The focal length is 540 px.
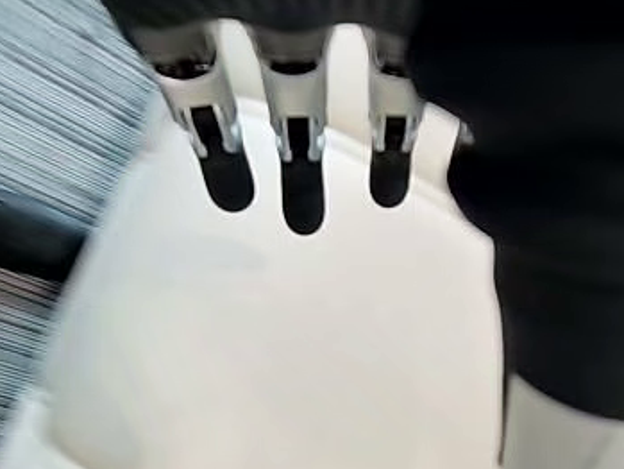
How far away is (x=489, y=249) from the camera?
0.846 ft

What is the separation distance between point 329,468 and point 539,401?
179 mm

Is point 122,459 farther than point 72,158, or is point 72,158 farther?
point 72,158

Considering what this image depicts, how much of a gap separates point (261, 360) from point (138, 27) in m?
0.164

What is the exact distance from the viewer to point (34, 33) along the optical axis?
58.0 centimetres

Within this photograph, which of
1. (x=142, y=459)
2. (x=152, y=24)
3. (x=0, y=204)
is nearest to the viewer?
(x=152, y=24)

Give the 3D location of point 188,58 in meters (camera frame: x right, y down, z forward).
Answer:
(-0.025, -0.036, 0.123)

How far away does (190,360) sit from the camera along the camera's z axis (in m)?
0.234

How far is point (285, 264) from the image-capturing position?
245 millimetres

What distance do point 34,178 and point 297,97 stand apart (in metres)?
0.487

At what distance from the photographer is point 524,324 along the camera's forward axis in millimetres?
62

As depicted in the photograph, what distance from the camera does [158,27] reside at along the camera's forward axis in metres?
0.091

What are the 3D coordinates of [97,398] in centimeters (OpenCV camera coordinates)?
(-9.0, 7.0, 23.3)

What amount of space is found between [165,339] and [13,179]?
39.2 centimetres

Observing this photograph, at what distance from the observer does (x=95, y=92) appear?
0.594 m

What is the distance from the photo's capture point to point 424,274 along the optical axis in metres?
0.246

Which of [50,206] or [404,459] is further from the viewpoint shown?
[50,206]

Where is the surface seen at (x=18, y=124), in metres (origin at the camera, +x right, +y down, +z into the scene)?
(-0.274, -0.100, 0.562)

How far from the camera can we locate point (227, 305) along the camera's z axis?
24.1 centimetres

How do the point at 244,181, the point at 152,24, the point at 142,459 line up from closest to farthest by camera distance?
the point at 152,24 → the point at 244,181 → the point at 142,459

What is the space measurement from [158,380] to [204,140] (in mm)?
119

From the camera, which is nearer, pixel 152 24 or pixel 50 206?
pixel 152 24
